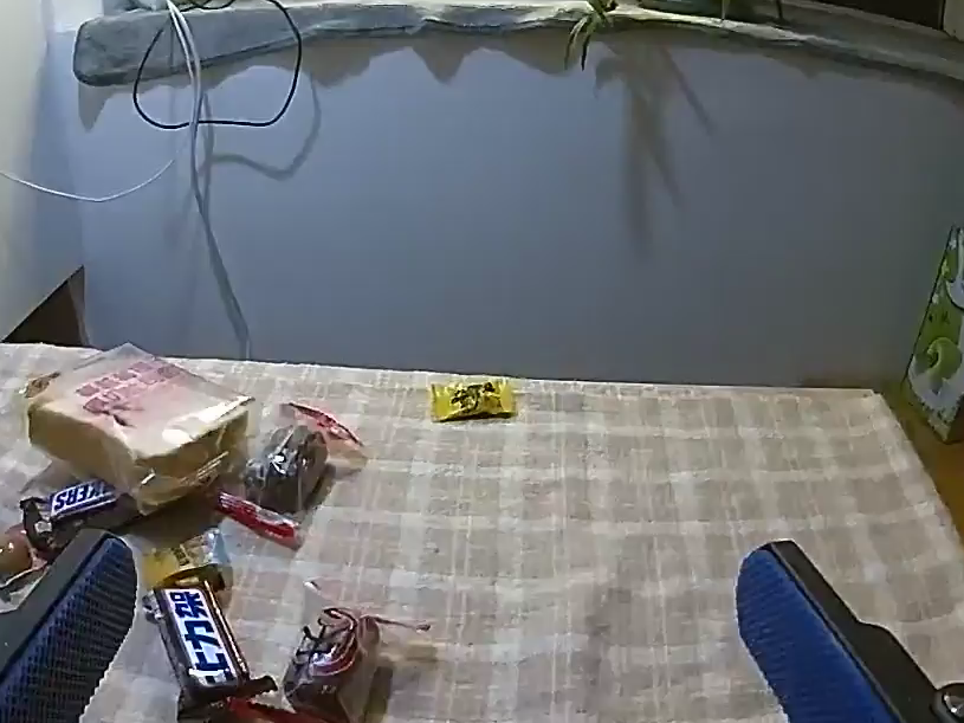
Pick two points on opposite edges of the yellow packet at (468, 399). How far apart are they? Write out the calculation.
Actual span ≈ 4.8 cm
Opposite edges: (432, 402), (514, 396)
Span in pixels = sqrt((514 - 432)^2 + (402 - 396)^2) = 82 px
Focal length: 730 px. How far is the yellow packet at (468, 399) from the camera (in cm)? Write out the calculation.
Distance = focal length * actual span / span in pixels = 730 * 4.8 / 82 = 42.7 cm
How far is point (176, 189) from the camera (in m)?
0.836
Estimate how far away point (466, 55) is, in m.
0.726
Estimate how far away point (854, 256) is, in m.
0.767
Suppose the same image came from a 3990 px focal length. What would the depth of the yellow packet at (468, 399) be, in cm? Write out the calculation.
Distance = focal length * actual span / span in pixels = 3990 * 4.8 / 82 = 233.6 cm
